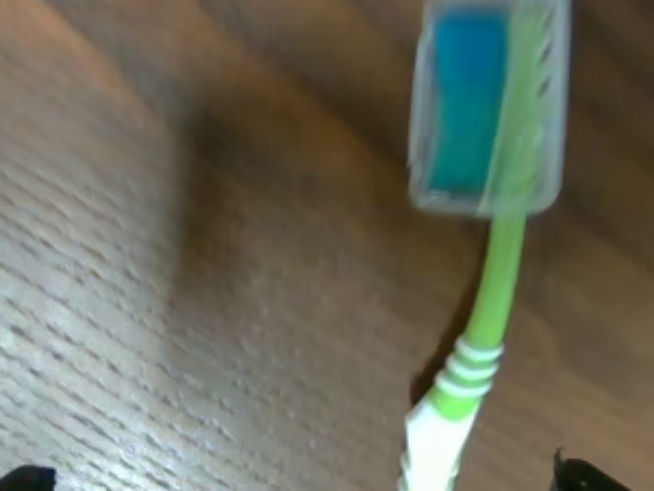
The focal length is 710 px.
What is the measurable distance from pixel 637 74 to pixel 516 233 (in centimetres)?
3.5

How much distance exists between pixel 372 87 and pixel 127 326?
0.202 ft

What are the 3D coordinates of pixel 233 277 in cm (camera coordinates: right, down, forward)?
(-1.7, 0.6, 12.8)

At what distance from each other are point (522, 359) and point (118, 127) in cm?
8.6

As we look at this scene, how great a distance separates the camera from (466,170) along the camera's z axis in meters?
0.117

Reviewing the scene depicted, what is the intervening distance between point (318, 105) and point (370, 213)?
0.070ft

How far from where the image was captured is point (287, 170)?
0.411 ft

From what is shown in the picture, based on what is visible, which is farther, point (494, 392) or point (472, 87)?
point (494, 392)

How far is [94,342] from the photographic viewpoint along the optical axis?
127 millimetres

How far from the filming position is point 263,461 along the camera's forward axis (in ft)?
0.442

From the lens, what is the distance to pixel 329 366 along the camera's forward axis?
0.435 feet

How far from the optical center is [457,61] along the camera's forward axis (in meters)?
0.115

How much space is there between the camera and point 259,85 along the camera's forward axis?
0.122 meters

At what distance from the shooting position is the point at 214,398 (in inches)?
5.18

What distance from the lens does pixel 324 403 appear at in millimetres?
134

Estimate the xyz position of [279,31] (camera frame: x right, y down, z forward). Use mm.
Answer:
(-8, -37, 121)

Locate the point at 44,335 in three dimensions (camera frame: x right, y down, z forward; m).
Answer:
(-0.052, 0.017, 0.126)

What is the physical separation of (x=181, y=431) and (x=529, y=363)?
6.7cm

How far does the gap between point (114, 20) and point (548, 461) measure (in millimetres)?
115
